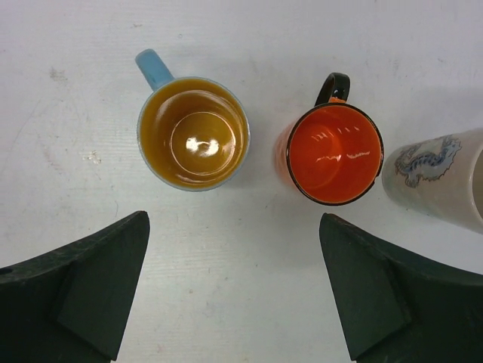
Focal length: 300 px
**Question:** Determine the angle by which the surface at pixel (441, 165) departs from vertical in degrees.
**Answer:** roughly 3°

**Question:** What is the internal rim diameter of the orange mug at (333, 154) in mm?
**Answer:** roughly 82 millimeters

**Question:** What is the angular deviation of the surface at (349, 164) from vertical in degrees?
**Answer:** roughly 1°

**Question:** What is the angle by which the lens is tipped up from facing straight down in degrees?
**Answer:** roughly 5°

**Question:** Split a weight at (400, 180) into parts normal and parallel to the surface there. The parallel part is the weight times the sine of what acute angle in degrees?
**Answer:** roughly 85°

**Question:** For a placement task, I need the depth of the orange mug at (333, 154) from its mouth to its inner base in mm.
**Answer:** roughly 81 millimeters

